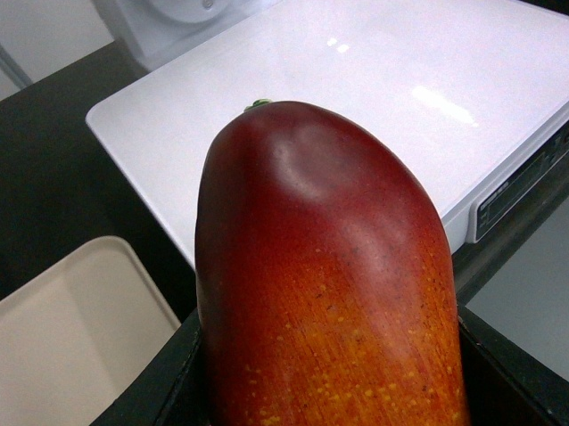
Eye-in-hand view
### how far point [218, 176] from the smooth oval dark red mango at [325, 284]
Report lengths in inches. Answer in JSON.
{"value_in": 1.4}

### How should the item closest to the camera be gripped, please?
Gently, to avoid bruising it.

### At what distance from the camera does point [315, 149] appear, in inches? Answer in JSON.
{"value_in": 3.0}

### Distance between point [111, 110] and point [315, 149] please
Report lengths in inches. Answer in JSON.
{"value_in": 12.0}

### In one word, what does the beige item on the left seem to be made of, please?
Plastic

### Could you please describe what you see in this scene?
A smooth, shiny fruit with dark red and orange skin fills the front of the view. Behind it is a flat, glossy white surface with a dark panel on its side, and a pale beige item lies to the left. The surroundings are mostly black and grey.

